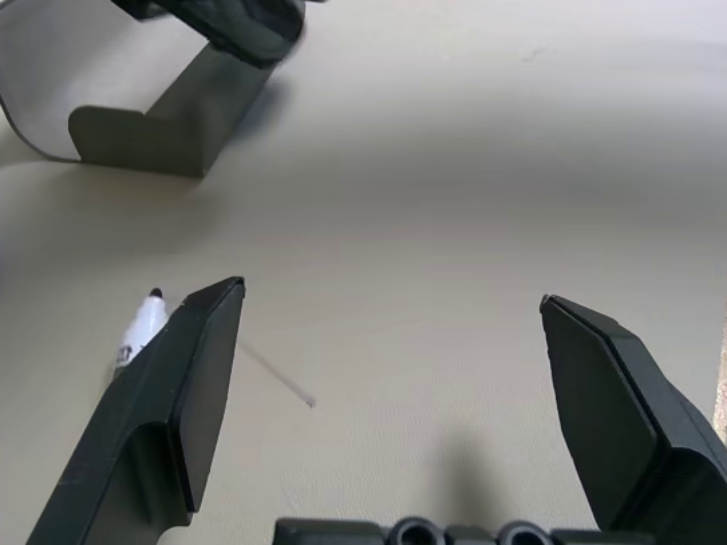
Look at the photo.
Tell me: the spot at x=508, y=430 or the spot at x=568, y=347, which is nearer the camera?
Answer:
spot at x=568, y=347
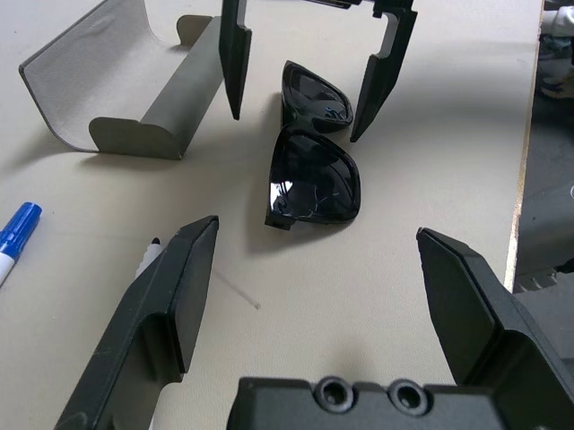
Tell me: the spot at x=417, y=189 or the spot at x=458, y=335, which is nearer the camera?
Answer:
spot at x=458, y=335
